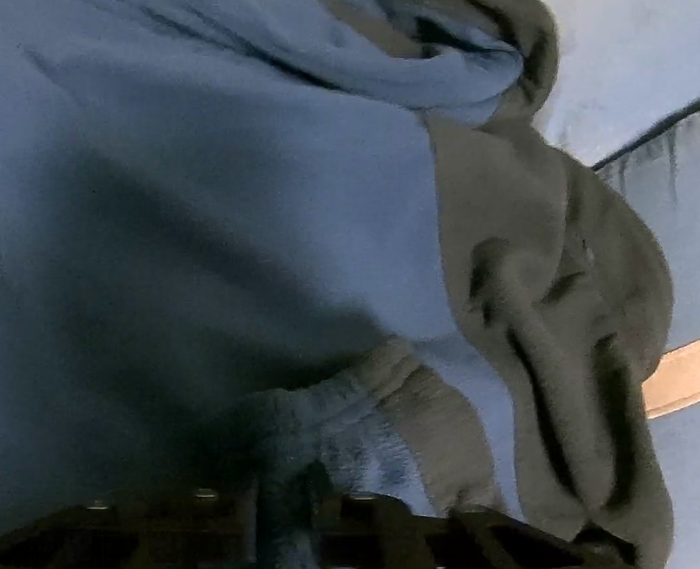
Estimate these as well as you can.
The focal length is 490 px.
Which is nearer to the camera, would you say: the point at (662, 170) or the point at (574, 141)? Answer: The point at (662, 170) is in front.
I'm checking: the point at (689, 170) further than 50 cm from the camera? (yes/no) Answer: No
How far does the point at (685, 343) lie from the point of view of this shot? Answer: 30.4 cm.
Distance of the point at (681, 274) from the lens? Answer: 31.0 cm, roughly.
